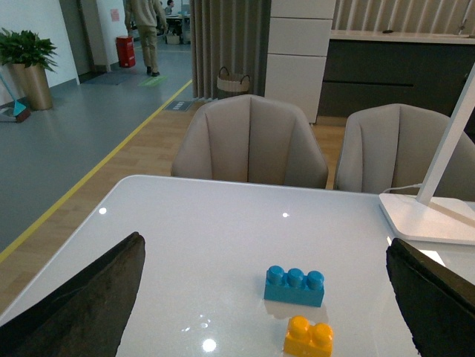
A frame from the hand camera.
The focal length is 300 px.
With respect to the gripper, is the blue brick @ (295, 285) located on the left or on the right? right
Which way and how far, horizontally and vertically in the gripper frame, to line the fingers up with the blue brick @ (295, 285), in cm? 8.4 cm right, 31.0 cm down
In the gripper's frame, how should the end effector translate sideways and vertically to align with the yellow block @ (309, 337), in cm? 8.9 cm right, 30.8 cm down
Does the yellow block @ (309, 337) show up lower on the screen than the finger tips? yes
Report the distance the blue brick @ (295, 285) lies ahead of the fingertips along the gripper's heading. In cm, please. approximately 24.9 cm
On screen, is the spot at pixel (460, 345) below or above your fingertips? below
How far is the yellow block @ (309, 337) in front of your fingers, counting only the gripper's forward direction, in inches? approximately 6.3 in
